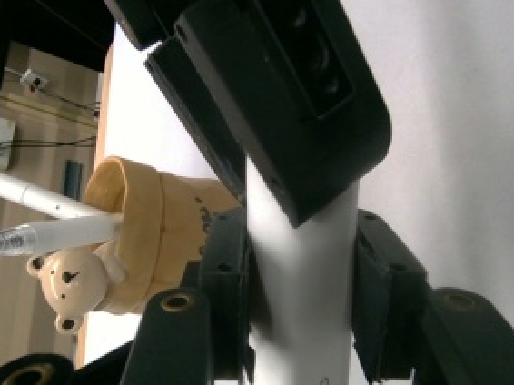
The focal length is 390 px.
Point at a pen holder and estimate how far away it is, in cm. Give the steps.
Pixel: (166, 204)
Endpoints: (135, 310), (167, 173)
Apparent size = sqrt((167 - 135)^2 + (310 - 173)^2) = 141 px
True size: about 6.8 cm
Distance from the camera = focal length * true size / apparent size = 390 * 6.8 / 141 = 18.8 cm
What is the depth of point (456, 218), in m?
0.138
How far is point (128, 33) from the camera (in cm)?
9.9
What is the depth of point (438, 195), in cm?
14.4
